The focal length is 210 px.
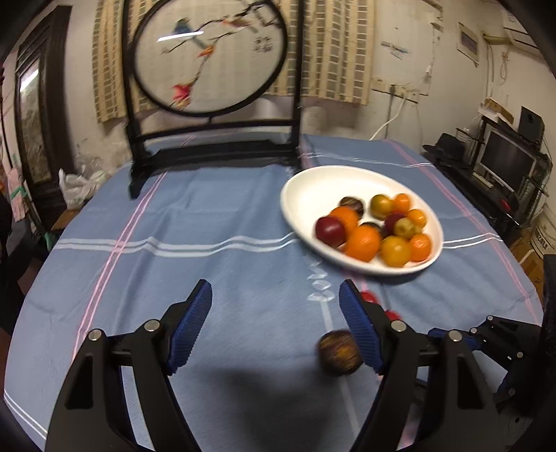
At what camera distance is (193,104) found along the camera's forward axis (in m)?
0.34

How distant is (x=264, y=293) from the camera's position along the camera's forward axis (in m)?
0.22

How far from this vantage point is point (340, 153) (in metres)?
0.53

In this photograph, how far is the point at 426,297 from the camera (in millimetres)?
207

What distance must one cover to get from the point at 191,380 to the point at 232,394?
37 mm

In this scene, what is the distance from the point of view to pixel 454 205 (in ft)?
1.18

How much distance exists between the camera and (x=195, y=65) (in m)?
0.29

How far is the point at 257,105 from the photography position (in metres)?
0.95

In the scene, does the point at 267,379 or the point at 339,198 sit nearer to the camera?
the point at 267,379

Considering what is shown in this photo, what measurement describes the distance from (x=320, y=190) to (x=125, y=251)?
325 millimetres

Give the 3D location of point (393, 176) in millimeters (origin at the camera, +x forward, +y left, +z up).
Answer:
(453, -289, 128)

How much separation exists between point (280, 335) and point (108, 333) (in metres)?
0.19

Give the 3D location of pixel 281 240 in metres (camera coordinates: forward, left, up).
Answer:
(0.276, -0.008, -0.015)

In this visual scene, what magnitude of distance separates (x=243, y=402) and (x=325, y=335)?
0.09m

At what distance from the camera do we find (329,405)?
128 millimetres

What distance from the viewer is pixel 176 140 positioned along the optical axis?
1.880 ft

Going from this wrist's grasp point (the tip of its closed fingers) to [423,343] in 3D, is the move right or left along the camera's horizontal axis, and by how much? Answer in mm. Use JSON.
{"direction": "right", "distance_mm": 61}

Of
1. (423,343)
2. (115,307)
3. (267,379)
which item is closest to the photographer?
(423,343)

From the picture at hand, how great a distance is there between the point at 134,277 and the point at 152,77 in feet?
1.15

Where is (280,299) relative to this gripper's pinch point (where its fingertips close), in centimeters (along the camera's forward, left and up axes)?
(8.1, -0.6, -3.8)

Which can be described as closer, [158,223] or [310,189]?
[158,223]

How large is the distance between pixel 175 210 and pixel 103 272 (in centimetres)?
15.3

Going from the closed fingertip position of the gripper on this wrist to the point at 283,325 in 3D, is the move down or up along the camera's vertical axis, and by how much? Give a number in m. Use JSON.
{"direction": "down", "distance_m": 0.058}

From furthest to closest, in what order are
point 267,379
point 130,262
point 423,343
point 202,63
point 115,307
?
point 202,63 → point 130,262 → point 115,307 → point 267,379 → point 423,343

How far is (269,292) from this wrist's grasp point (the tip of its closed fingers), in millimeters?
93

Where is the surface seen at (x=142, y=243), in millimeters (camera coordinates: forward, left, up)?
(259, 186, -20)

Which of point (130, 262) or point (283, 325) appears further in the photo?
point (130, 262)
